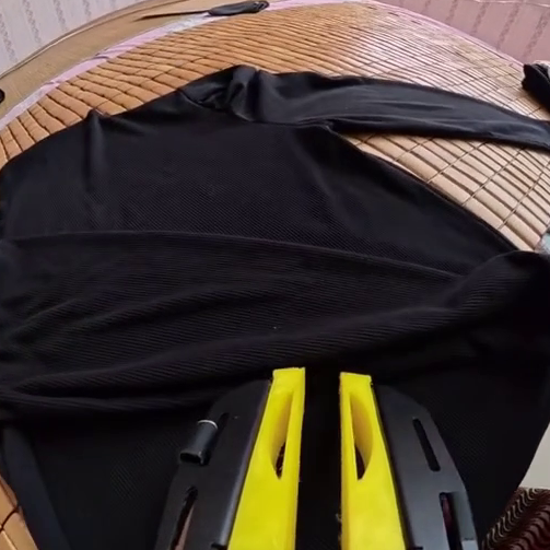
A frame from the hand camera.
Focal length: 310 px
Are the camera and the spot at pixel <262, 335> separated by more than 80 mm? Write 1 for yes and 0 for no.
1
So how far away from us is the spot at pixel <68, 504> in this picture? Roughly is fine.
128 mm.
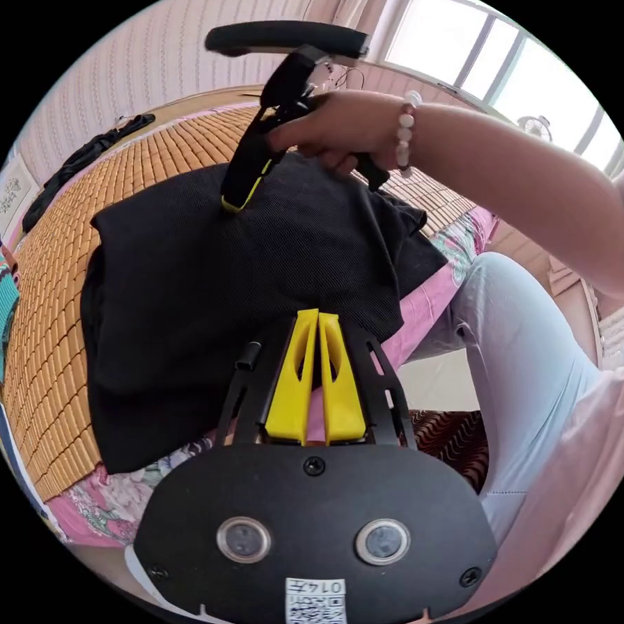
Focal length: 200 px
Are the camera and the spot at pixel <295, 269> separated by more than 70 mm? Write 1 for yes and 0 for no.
1
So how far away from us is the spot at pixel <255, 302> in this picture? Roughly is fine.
163 mm.
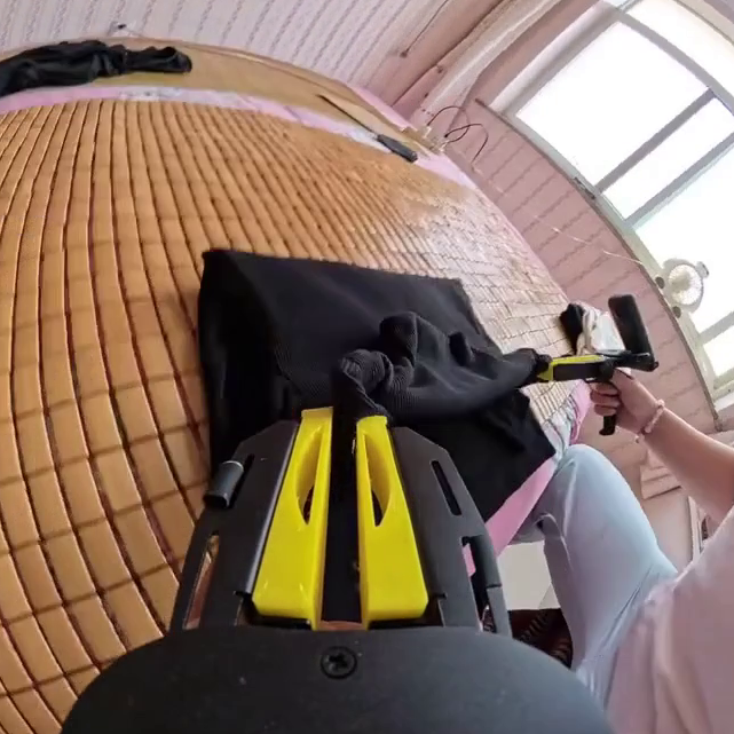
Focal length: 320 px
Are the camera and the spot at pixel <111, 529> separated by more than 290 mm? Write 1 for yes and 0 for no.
0
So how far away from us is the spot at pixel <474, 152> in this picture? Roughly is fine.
1718 mm.
